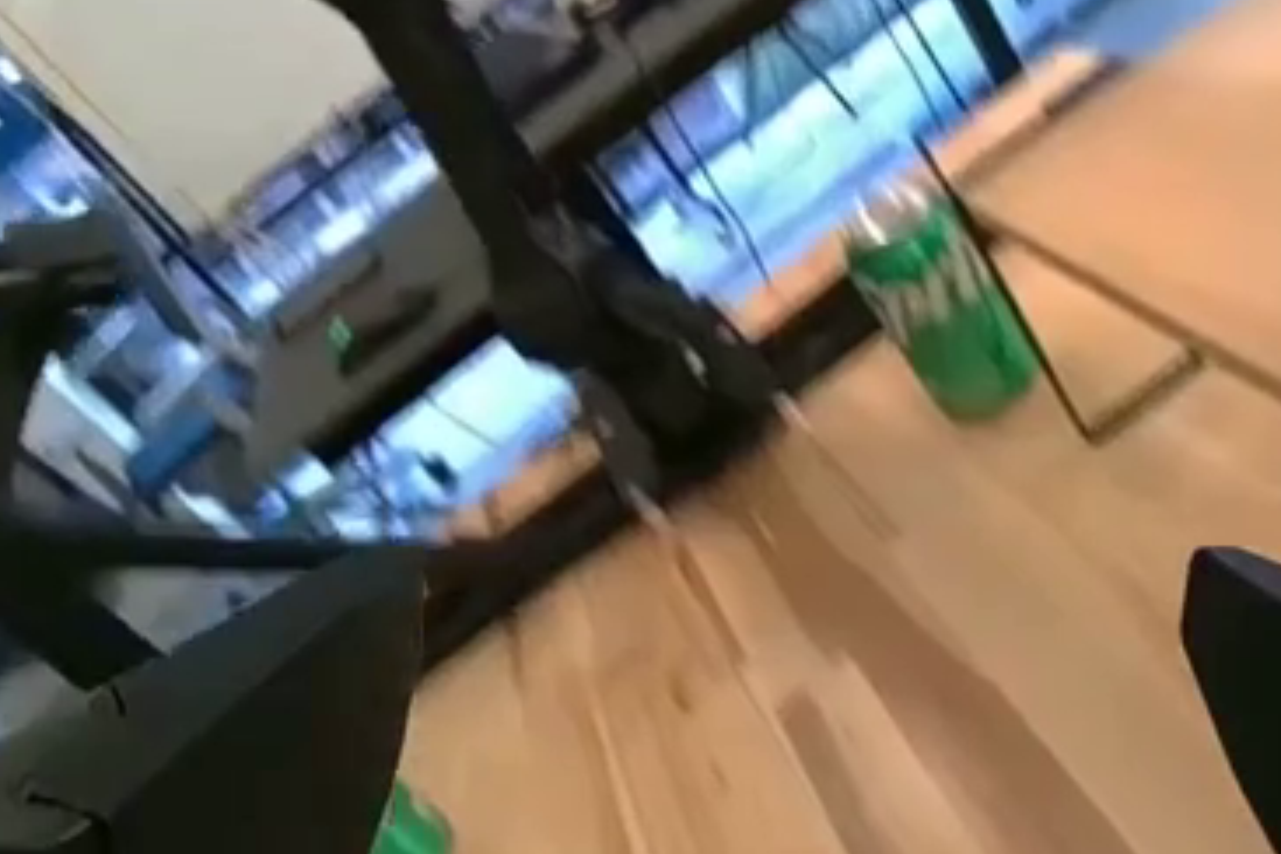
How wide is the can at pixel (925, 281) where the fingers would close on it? 60 mm
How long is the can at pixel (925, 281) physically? 132 mm
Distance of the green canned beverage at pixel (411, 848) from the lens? 559 mm
